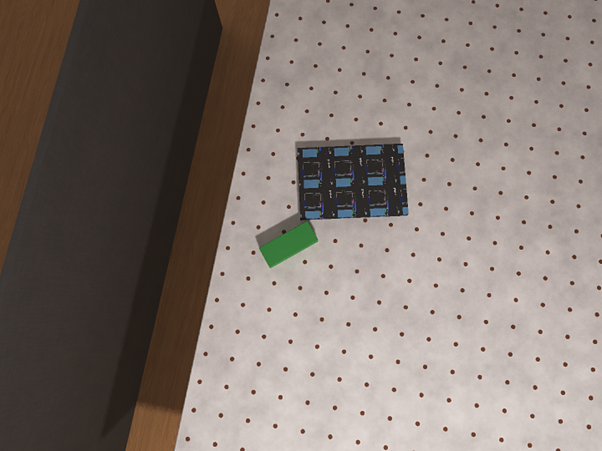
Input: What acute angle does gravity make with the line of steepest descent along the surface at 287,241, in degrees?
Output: 90°
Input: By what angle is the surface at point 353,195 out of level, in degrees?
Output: 0°
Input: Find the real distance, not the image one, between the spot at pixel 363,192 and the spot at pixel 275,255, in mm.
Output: 238 mm
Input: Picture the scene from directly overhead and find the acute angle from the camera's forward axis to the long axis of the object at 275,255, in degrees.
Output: 64°
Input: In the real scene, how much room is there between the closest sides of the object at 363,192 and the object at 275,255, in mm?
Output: 7 mm
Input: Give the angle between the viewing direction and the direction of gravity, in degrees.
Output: 10°
